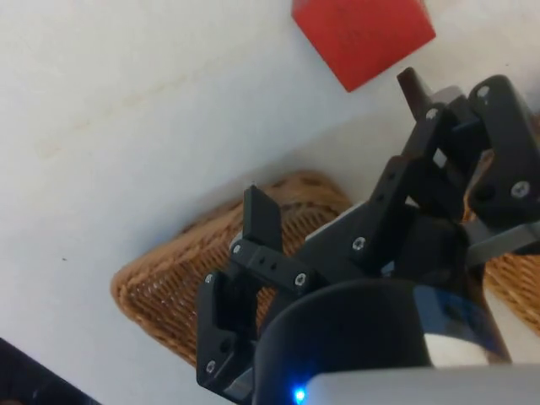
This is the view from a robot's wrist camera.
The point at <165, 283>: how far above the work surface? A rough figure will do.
About 35 mm.

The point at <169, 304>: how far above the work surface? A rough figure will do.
About 43 mm.

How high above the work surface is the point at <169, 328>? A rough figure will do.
About 56 mm.

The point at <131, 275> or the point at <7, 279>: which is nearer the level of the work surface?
The point at <7, 279>.

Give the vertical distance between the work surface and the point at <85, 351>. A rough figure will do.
About 0 mm.

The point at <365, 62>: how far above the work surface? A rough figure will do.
About 52 mm.

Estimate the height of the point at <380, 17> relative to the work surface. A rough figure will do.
About 54 mm.

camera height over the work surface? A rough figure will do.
About 286 mm.

